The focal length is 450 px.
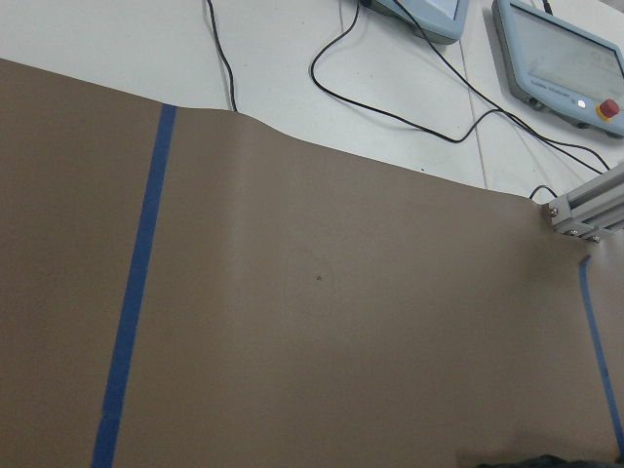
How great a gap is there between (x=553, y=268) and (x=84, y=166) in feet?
1.320

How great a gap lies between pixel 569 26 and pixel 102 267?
880 millimetres

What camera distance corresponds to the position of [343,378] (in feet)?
0.986

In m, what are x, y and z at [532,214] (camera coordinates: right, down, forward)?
(0.215, -0.021, 0.443)

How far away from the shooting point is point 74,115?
29.9 cm

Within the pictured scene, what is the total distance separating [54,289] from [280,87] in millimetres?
354

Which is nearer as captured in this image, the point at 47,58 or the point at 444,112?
the point at 47,58

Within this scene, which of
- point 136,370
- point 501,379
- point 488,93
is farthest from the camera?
point 488,93

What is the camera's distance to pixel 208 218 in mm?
307

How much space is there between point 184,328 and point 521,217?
0.329 m

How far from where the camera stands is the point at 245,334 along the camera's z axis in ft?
0.940

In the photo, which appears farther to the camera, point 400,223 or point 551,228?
point 551,228

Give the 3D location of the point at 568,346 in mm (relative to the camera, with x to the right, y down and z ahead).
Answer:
(223, 96, 394)

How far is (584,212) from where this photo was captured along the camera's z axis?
0.412 m

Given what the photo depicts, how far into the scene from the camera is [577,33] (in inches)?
31.72

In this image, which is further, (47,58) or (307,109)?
(307,109)

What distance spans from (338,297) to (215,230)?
0.098 metres

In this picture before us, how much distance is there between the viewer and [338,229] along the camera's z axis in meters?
0.347

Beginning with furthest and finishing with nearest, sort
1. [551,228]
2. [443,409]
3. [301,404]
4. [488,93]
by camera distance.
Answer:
[488,93]
[551,228]
[443,409]
[301,404]

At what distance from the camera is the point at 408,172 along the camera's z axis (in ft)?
1.311

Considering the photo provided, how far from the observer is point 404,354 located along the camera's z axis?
32.6cm

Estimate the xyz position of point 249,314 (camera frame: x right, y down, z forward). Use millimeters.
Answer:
(-41, 50, 293)

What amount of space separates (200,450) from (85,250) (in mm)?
133
